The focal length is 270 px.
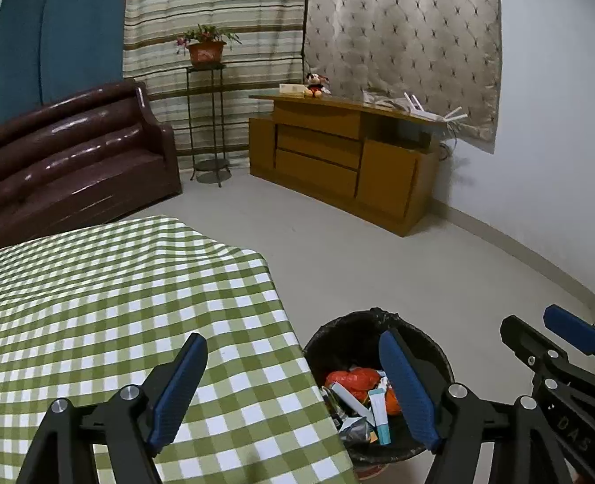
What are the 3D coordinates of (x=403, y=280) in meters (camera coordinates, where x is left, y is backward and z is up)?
(-0.493, -1.197, -0.172)

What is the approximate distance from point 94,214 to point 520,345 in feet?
6.415

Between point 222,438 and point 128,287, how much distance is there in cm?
20.2

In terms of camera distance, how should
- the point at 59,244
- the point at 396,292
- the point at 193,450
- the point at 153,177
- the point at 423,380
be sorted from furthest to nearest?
the point at 153,177, the point at 396,292, the point at 59,244, the point at 193,450, the point at 423,380

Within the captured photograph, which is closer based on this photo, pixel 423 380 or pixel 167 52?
pixel 423 380

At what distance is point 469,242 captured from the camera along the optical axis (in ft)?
5.008

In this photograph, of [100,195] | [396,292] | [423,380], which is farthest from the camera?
[100,195]

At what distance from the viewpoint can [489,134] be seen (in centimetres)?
130.2

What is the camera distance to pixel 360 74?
1716 mm

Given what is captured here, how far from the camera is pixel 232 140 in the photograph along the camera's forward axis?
219.2 centimetres

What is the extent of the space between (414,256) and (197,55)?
1.930 meters

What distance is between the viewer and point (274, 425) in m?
0.161

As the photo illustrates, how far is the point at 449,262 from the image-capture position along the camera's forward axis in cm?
133.6

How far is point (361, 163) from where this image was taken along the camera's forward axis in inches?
58.14

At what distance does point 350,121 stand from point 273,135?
26.36 inches

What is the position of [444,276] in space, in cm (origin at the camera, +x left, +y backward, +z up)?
(-74.2, -123.2, -16.0)

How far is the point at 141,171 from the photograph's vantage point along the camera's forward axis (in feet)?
5.252

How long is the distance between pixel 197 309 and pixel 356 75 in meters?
2.068

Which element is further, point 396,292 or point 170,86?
point 170,86

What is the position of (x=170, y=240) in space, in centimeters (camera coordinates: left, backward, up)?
(19.3, -38.6, 0.5)

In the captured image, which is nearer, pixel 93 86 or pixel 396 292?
pixel 396 292

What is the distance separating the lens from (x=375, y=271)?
1248mm

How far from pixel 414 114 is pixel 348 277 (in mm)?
1070
